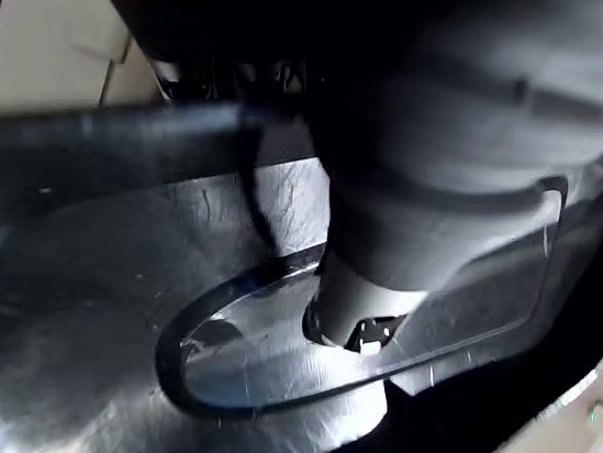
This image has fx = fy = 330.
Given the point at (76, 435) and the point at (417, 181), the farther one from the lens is the point at (76, 435).
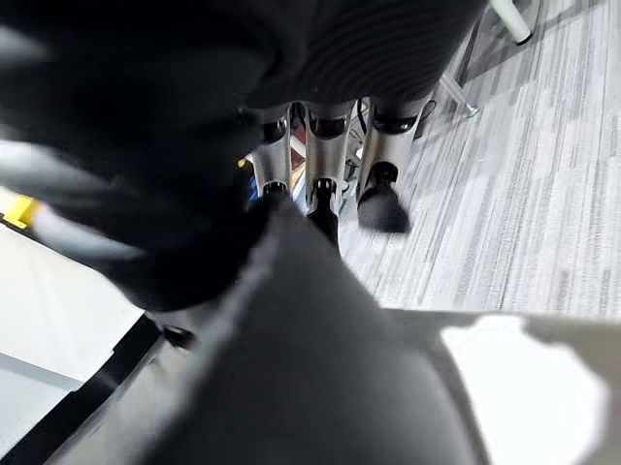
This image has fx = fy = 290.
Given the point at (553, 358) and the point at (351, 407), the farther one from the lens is the point at (553, 358).
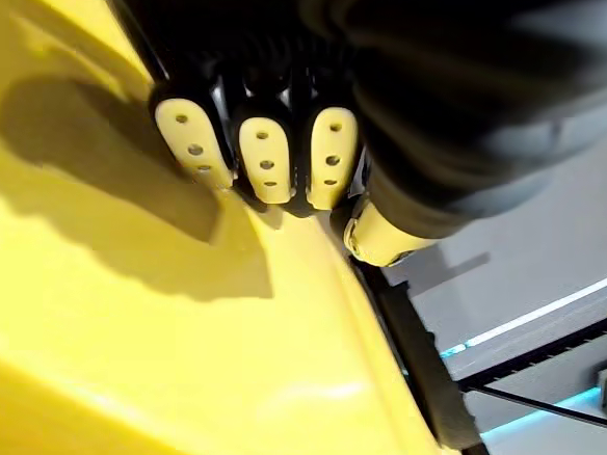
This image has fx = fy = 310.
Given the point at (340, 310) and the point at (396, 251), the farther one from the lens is the point at (340, 310).
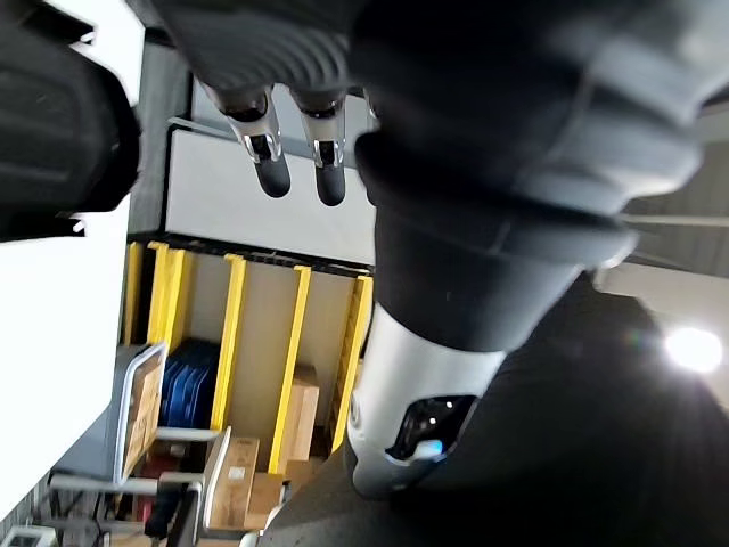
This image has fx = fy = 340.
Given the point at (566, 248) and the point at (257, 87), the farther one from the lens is the point at (257, 87).
